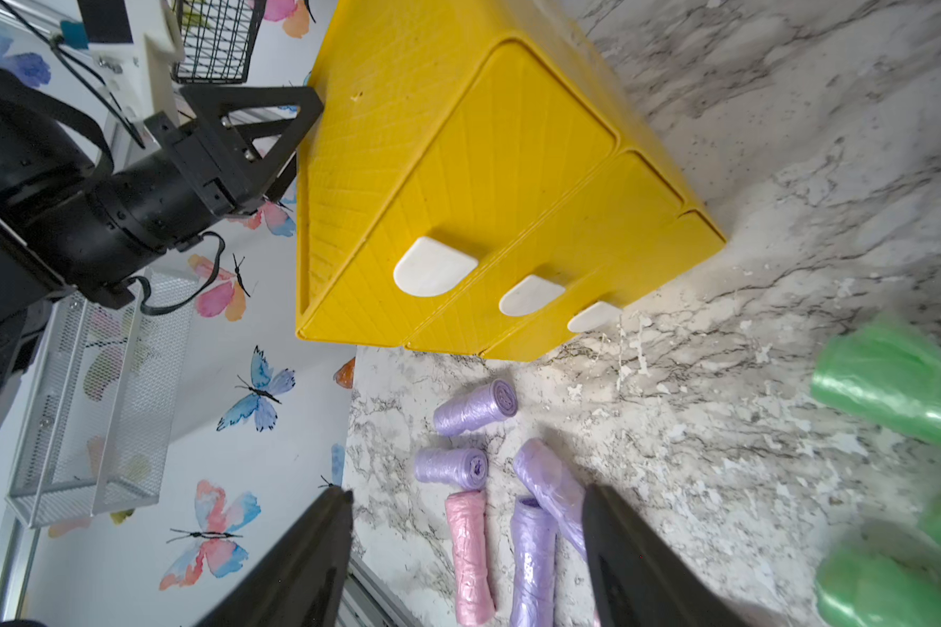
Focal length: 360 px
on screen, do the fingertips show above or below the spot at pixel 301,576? In the image, the fingertips are above the spot at pixel 301,576.
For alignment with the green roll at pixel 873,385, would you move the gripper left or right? Right, as far as I can tell.
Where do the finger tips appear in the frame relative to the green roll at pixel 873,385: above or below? The finger tips appear below the green roll at pixel 873,385 in the frame.
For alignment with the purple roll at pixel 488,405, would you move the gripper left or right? Right, as far as I can tell.
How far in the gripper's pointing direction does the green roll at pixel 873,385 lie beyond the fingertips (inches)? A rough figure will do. Close to 3 inches.
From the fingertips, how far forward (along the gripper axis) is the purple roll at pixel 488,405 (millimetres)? Around 209 millimetres forward.
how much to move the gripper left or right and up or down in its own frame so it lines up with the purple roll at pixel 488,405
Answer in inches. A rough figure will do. The gripper should go 1 inch right and 6 inches down.
